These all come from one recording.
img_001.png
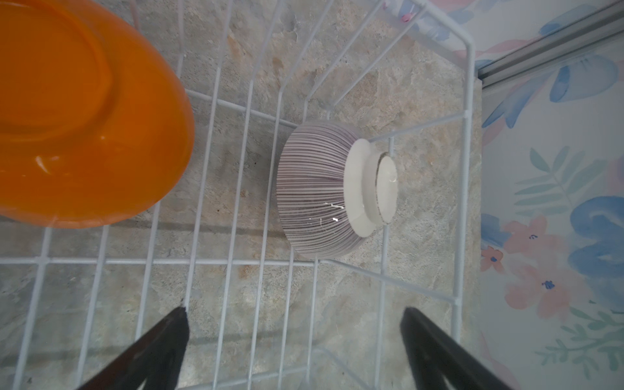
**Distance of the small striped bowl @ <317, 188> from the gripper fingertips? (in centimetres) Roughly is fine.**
Approximately 7 cm.

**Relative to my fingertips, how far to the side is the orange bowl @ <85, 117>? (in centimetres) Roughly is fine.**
Left: 8 cm.

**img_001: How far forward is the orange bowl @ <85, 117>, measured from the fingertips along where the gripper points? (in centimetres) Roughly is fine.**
Approximately 3 cm.

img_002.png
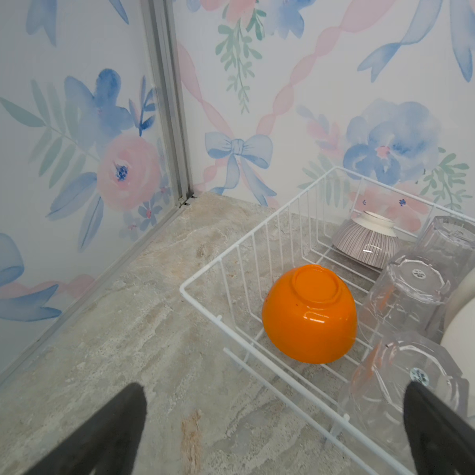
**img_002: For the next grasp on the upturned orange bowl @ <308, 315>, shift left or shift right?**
Right.

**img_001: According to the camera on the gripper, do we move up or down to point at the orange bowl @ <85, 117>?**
Up.

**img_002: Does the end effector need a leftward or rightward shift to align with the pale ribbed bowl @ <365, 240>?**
Right.

